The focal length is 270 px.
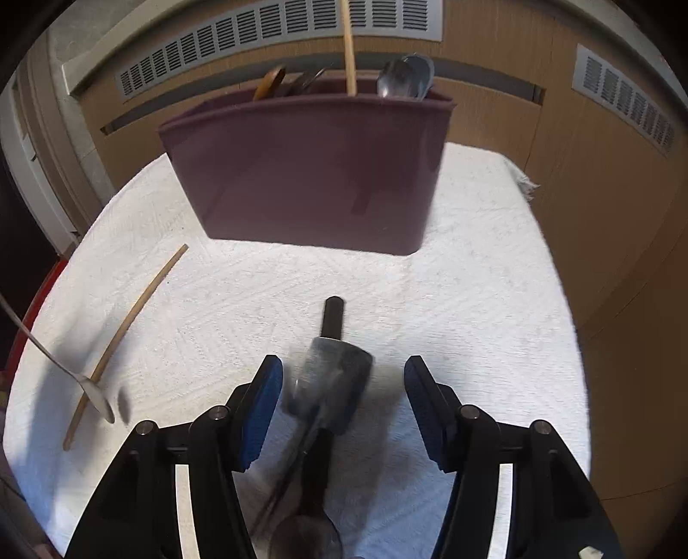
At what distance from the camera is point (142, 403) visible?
118mm

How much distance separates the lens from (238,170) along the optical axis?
0.462ft

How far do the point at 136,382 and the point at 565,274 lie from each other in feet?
2.277

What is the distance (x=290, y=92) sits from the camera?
0.140 meters

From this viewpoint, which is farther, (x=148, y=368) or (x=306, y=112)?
(x=148, y=368)

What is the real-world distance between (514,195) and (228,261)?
11.22 inches

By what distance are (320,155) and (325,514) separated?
176 millimetres

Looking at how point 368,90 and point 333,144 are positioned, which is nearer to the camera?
point 333,144

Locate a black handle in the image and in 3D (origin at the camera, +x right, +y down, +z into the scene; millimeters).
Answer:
[333,319], at (-5, 15, 148)

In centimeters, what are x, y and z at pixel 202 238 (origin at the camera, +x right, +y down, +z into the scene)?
(-12.1, -4.6, 20.3)

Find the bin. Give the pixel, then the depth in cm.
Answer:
(310, 171), 13.6 cm

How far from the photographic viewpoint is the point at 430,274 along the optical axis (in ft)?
0.545

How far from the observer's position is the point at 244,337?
0.146m

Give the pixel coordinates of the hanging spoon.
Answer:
(97, 395)

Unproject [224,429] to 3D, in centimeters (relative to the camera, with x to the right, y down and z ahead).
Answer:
(-3.6, 4.2, 6.7)

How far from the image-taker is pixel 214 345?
0.143 meters

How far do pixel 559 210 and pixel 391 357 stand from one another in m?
0.436

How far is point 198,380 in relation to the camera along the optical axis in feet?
0.425

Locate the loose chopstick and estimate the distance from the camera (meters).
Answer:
(121, 332), 0.148 meters

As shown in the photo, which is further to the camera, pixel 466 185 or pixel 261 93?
pixel 466 185

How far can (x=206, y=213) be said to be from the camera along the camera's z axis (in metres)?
0.178
